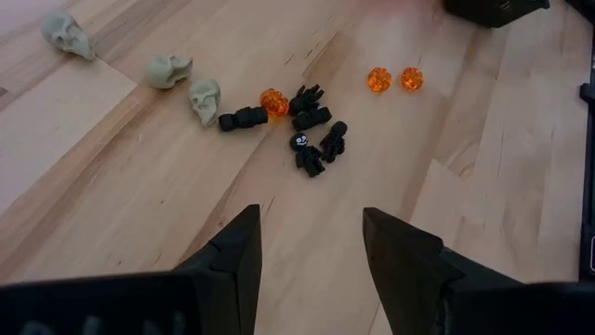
Distance from the fingertips to the pale skull at (62, 33): 207 mm.
